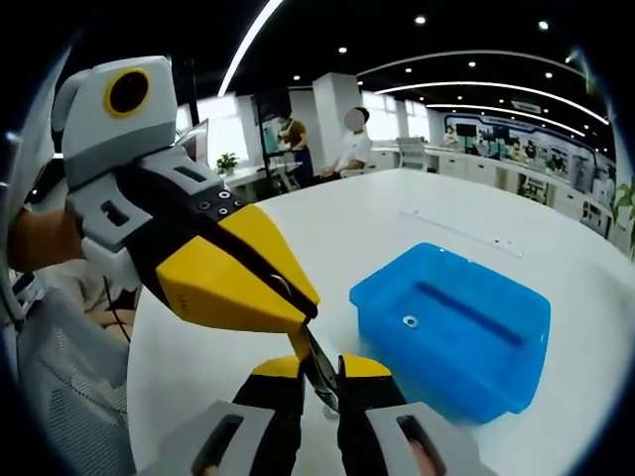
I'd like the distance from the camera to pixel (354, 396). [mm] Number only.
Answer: 64
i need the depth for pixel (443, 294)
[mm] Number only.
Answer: 209
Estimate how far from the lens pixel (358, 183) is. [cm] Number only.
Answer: 74.4
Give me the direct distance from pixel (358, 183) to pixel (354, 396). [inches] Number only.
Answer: 29.8
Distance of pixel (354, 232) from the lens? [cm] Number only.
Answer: 39.0
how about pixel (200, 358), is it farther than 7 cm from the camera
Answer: yes
